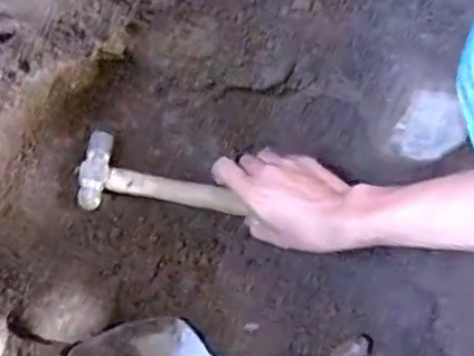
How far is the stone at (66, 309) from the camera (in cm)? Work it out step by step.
Edges: (19, 315), (112, 314)
Actual size ≈ 8.9 cm
Size in the image = √((112 − 19)² + (315 − 314)²) = 93 px
Focal length ≈ 650 px
Depth = focal length × actual size / size in the image = 650 × 8.9 / 93 = 62.2 cm
